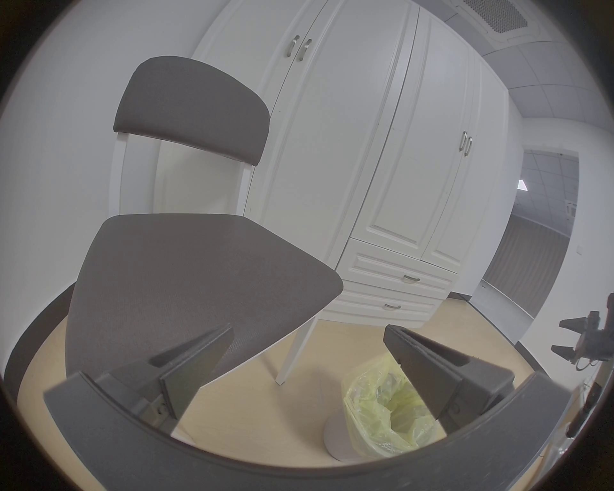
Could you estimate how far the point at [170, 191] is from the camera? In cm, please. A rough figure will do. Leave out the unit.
50
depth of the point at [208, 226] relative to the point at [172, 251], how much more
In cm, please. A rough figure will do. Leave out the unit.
12
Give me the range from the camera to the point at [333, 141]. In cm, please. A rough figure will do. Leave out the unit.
49
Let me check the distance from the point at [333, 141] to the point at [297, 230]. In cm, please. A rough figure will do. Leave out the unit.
34
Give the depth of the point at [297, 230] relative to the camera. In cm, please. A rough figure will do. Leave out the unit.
60
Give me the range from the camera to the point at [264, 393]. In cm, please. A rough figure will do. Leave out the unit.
39
